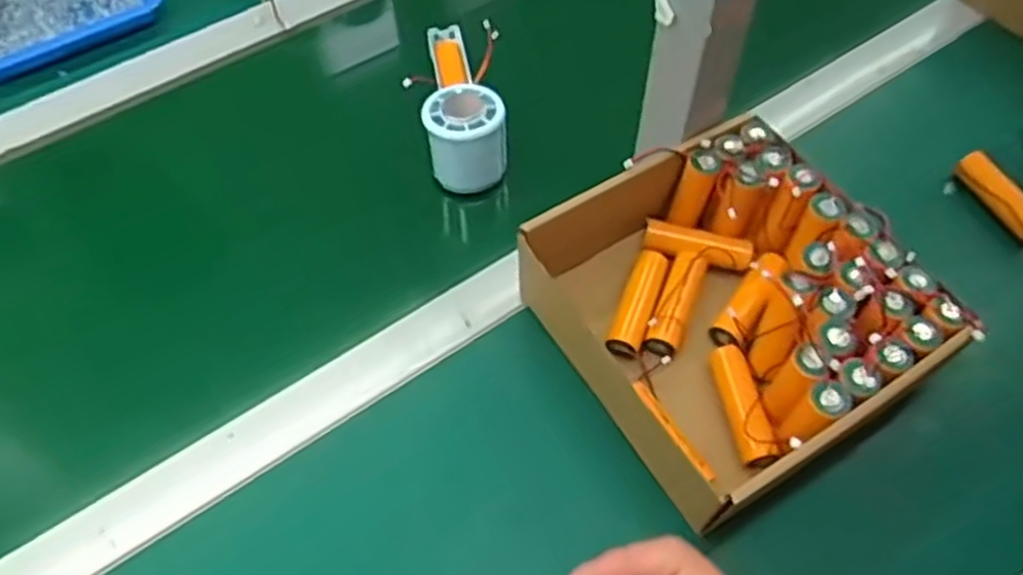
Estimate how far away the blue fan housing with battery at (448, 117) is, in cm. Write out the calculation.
Opposite edges: (451, 24), (469, 195)
Real span ≈ 12.8 cm
Span in the image = √((469 − 451)² + (195 − 24)²) = 172 px
Focal length ≈ 770 px
Depth = focal length × real span / span in the image = 770 × 12.8 / 172 = 57.3 cm
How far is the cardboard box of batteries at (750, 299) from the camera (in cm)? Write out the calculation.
Opposite edges: (642, 155), (850, 434)
Real span ≈ 20.9 cm
Span in the image = √((850 − 642)² + (434 − 155)²) = 348 px
Depth = focal length × real span / span in the image = 770 × 20.9 / 348 = 46.2 cm
